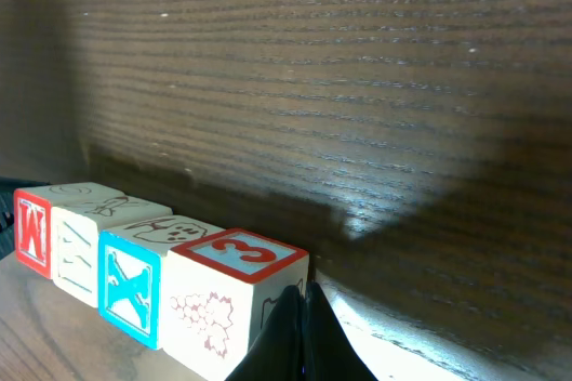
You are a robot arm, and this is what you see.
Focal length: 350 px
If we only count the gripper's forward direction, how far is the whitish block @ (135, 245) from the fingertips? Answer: About 1.2 cm along the axis.
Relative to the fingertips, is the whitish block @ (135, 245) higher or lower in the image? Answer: The whitish block @ (135, 245) is higher in the image.
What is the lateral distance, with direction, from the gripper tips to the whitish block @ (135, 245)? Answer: My estimate is 4.5 cm to the left.
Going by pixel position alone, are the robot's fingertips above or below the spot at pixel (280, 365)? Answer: In the photo, the robot's fingertips are above the spot at pixel (280, 365).
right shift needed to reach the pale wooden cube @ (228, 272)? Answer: no
